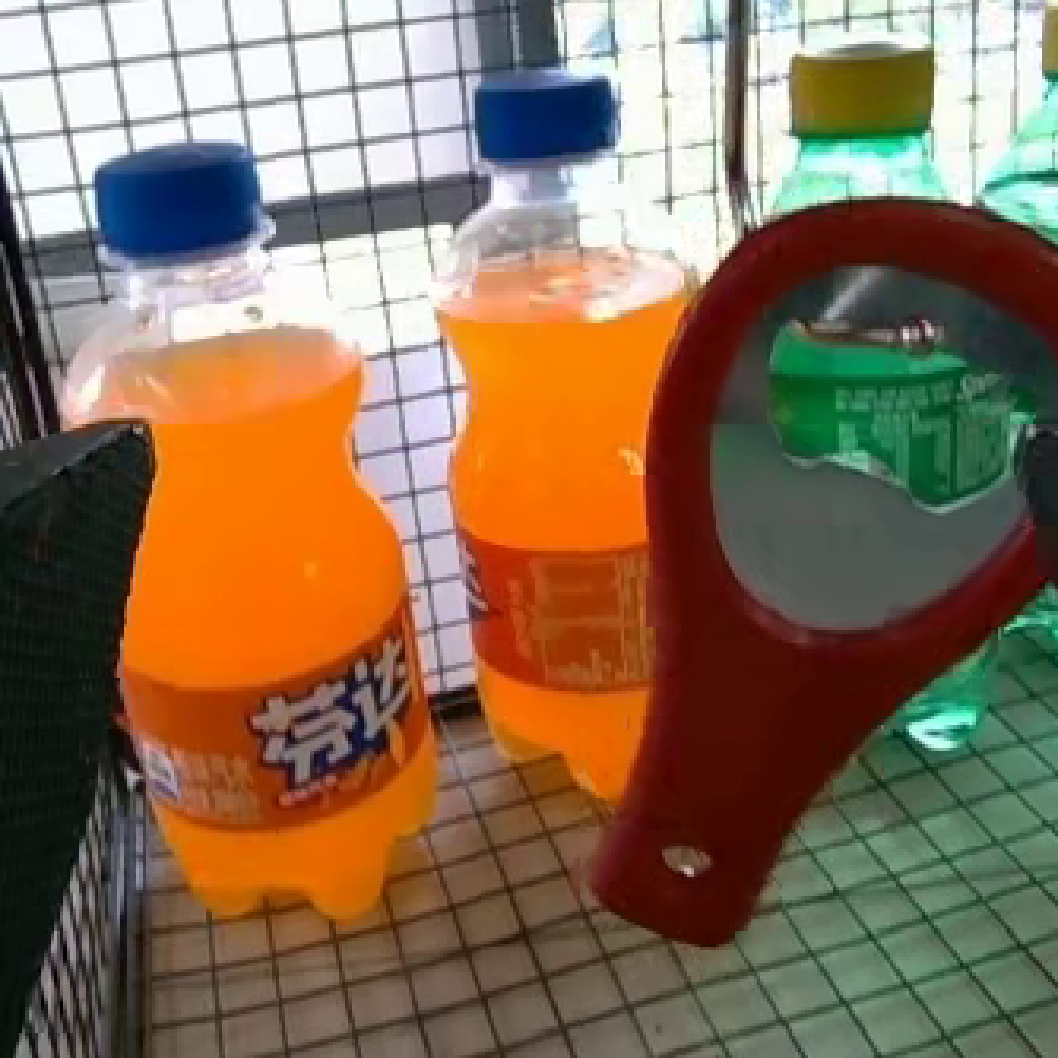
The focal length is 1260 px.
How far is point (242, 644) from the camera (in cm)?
23.7
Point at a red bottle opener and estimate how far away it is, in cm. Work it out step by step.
Pixel: (755, 657)
Opposite edges: (647, 466), (962, 655)
Size in pixels = √((962 − 647)² + (655 − 466)²) = 367 px
Real size ≈ 4.1 cm
Depth = focal length × real size ÷ size in pixels = 1260 × 4.1 ÷ 367 = 14.1 cm
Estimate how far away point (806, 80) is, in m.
0.257
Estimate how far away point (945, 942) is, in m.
0.241
